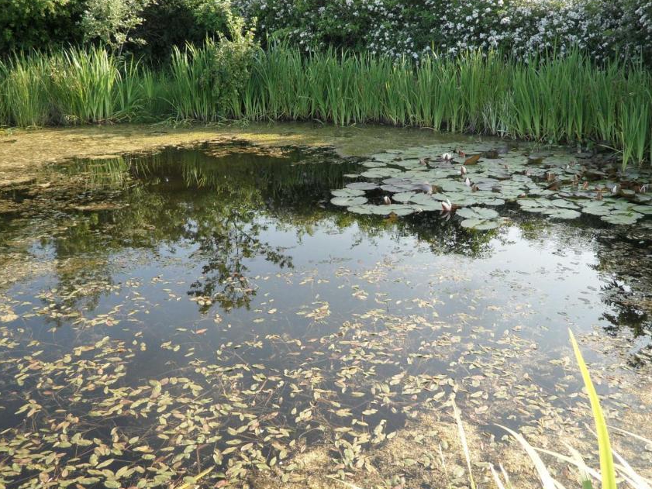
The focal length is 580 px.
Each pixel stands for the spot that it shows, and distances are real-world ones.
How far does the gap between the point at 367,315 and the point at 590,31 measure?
6721 millimetres

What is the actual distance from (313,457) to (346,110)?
19.8 ft

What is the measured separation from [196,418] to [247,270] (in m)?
1.26

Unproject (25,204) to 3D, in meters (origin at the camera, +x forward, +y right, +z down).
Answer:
(4.11, -2.11, -0.28)

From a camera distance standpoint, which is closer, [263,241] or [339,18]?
[263,241]

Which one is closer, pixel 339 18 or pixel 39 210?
pixel 39 210

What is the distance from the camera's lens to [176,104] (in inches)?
307

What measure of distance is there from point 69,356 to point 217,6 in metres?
9.27

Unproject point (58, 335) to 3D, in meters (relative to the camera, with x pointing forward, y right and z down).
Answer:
(2.29, -1.06, 0.36)

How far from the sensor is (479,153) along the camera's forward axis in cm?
508

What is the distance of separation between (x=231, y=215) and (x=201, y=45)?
25.0ft

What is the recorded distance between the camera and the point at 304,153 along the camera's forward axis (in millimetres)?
5695

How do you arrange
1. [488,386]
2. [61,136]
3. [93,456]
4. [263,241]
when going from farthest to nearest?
[61,136] → [263,241] → [488,386] → [93,456]

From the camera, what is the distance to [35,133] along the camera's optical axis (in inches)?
269

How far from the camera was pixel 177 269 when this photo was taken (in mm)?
2968

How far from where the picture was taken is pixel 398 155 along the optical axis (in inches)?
210

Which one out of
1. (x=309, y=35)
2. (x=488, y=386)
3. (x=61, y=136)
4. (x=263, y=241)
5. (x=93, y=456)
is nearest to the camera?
(x=93, y=456)

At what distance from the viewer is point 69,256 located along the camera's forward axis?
10.3 ft

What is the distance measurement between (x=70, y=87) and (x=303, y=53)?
3715 mm

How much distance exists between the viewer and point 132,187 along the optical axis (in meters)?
4.58

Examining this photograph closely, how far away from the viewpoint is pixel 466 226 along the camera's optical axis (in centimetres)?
350

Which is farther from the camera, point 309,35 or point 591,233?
point 309,35

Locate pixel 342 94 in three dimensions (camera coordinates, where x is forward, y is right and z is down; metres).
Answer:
(7.09, 0.20, -1.81)
